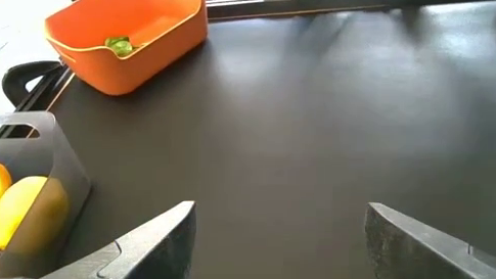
[request] Q: lateral offset of the yellow lemon at [36, 199] from the end effector's fingertips. [centimetres] Reply in plain English.
[reply] The side-to-side move that centers the gripper on the yellow lemon at [36, 199] is 18.0cm to the left.
[request] Moving forward 8cm along where it's aimed, does the hand stay short of the yellow lemon at [36, 199]? Yes or no?
[reply] yes
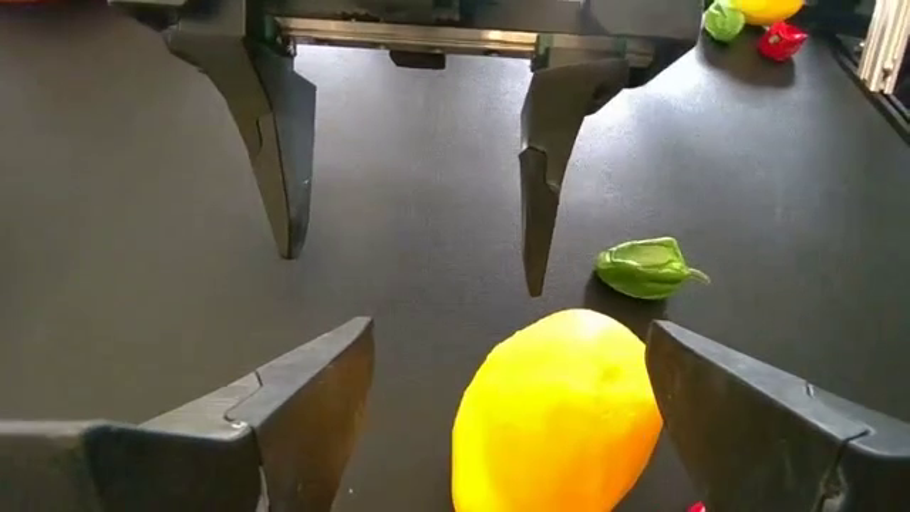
[request] Q: lateral offset of the yellow lemon at [558, 420] from the end effector's fingertips. [centimetres] Reply in plain English.
[reply] The side-to-side move that centers the gripper on the yellow lemon at [558, 420] is 1.5cm to the right.
[request] Moving forward 66cm along where it's aimed, does the hand stay short of the small red pepper at [782, 41]? Yes or no?
[reply] no
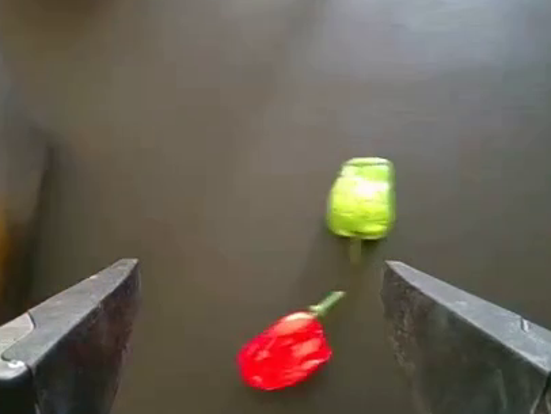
[request] Q: lateral offset of the small red pepper from the end effector's fingertips. [centimetres] Reply in plain English.
[reply] The side-to-side move that centers the gripper on the small red pepper is 1.6cm to the right.
[request] Moving forward 12cm along where it's aimed, does the hand stay short of the green stem at [335, 296]? Yes or no?
[reply] no
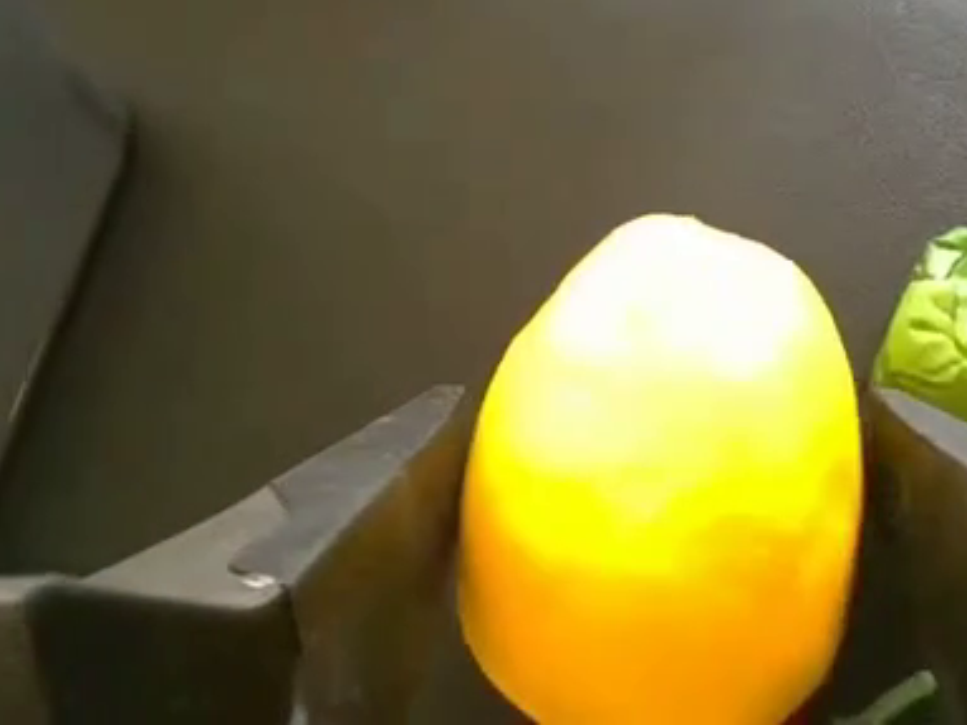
[request] Q: lateral offset of the yellow lemon from the end effector's fingertips. [centimetres] Reply in plain English.
[reply] The side-to-side move that centers the gripper on the yellow lemon is 0.4cm to the left.
